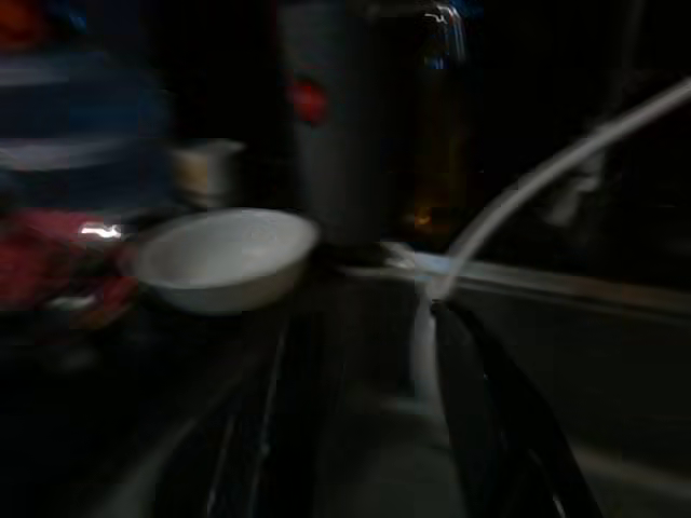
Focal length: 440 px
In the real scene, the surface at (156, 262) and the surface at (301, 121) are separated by two hundred millimetres, point to point.
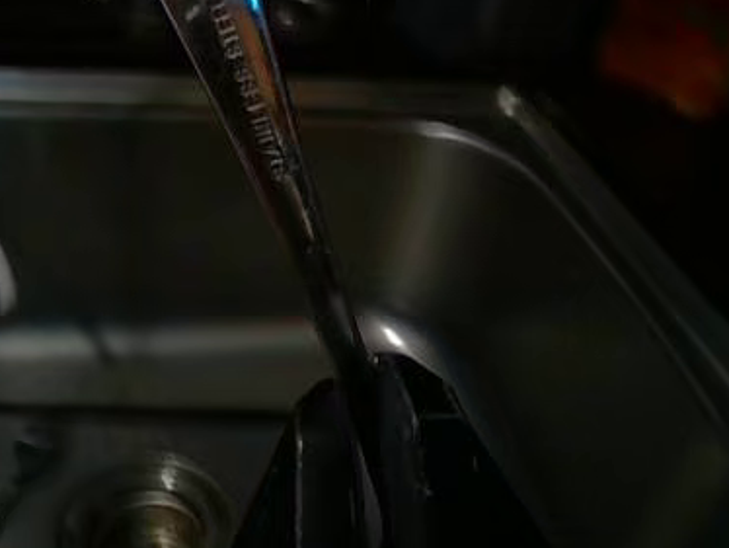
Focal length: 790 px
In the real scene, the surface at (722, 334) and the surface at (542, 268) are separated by one hundred seventeen millimetres, point to point.
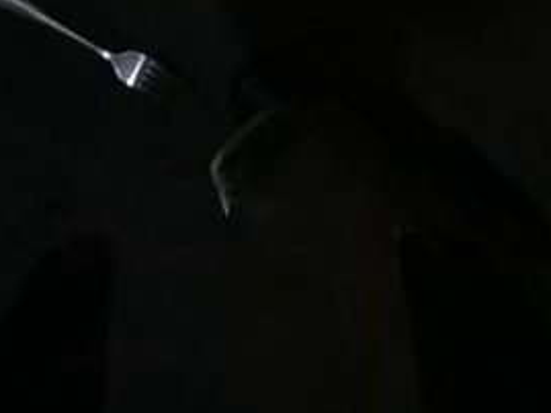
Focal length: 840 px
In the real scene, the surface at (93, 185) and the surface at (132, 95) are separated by seventy-four millimetres, point to point.
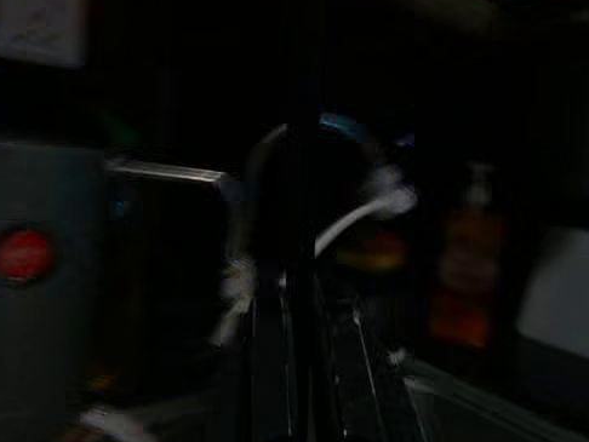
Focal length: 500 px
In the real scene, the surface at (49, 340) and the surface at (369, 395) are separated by three hundred ninety-three millimetres, point to point.
